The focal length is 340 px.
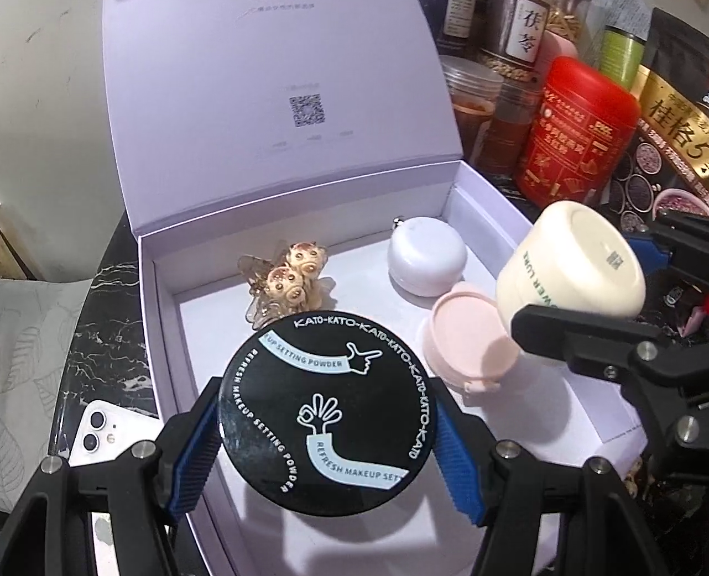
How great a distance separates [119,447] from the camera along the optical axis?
13.2cm

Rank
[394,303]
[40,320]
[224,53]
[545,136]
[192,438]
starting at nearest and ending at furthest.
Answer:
[192,438] < [224,53] < [394,303] < [545,136] < [40,320]

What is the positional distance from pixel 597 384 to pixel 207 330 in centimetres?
24.3

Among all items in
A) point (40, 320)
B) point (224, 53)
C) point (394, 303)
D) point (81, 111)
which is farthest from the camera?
point (40, 320)

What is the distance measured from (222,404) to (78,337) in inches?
6.67

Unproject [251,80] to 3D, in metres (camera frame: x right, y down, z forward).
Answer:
(-0.056, -0.118, 0.159)

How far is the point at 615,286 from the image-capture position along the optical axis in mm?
84

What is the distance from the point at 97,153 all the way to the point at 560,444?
0.613 m

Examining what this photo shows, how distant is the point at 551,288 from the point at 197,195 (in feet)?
0.550

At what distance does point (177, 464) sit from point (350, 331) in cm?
6.7

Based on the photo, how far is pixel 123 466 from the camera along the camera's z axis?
5.9 centimetres

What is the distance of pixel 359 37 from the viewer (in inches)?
6.99

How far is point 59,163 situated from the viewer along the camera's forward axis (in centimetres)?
35.4

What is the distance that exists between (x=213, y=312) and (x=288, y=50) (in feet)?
0.548

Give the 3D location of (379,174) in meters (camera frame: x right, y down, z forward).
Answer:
(0.016, -0.071, 0.204)

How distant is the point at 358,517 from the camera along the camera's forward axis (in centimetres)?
13.6

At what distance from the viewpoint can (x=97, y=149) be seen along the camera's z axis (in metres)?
0.357

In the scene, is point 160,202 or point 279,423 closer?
point 279,423

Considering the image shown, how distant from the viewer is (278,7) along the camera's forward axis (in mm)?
154

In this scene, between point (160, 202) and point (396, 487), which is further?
point (160, 202)

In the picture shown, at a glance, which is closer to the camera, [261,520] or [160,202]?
[261,520]

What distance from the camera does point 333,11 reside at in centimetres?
16.7

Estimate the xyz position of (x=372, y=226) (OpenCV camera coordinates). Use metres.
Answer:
(0.013, -0.043, 0.239)
